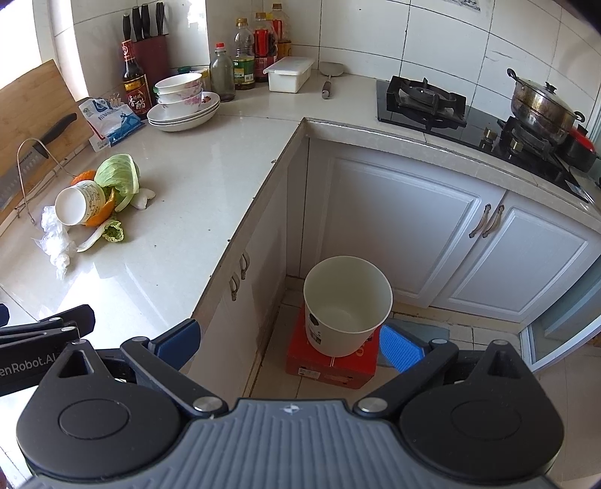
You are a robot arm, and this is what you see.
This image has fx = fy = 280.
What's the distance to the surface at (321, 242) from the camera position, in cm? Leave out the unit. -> 100.9
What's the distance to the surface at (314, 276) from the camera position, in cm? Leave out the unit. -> 79.0
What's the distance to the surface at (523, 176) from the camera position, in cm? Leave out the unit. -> 53.2
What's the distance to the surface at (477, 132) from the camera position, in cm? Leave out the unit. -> 64.4
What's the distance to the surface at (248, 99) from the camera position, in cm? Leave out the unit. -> 68.7
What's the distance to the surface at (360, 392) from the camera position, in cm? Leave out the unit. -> 98.9
